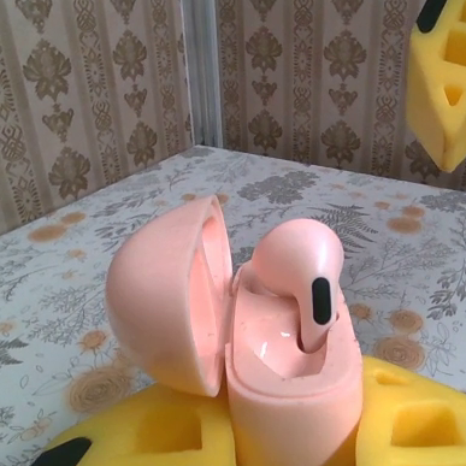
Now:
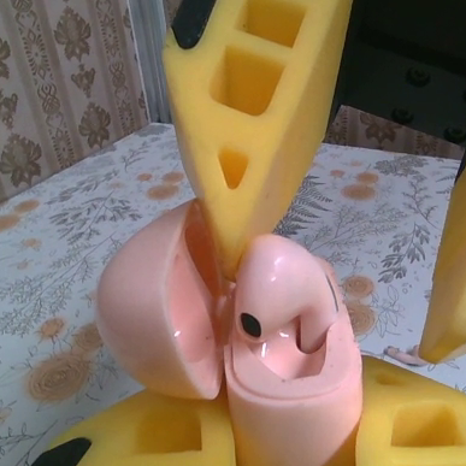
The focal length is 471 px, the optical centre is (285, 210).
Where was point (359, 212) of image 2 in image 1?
[405, 245]
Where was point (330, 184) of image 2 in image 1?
[375, 216]
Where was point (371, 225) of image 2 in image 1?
[418, 259]
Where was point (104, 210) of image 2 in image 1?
hidden
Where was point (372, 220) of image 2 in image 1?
[419, 255]
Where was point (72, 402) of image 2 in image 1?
hidden
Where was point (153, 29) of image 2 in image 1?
[205, 55]
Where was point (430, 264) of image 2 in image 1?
out of view
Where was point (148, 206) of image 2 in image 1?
hidden
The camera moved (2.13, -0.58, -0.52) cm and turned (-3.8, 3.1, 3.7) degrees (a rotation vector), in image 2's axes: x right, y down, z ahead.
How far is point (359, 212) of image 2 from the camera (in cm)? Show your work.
Same point in image 1: (405, 245)
Lens distortion: small
Without the rotation = (405, 245) rotated by (3.8, -3.1, -3.7) degrees = (379, 207)
Shift in x = 379 − 359 = 20 px
Pixels from centre = 379 − 285 = 94 px
Depth = (focal length × move right − pixels from centre × move ahead) / shift = (471 × 2.13 − 94 × (-0.52)) / 20 = (1003.23 − (-48.88)) / 20 = 1052.11 / 20 = 52.6 cm
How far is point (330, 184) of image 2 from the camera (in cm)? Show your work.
Same point in image 1: (375, 216)
Lens distortion: small
Without the rotation = (375, 216) rotated by (3.8, -3.1, -3.7) degrees = (348, 180)
Shift in x = 348 − 330 = 18 px
Pixels from centre = 348 − 285 = 63 px
Depth = (focal length × move right − pixels from centre × move ahead) / shift = (471 × 2.13 − 63 × (-0.52)) / 18 = (1003.23 − (-32.76)) / 18 = 1035.99 / 18 = 57.6 cm
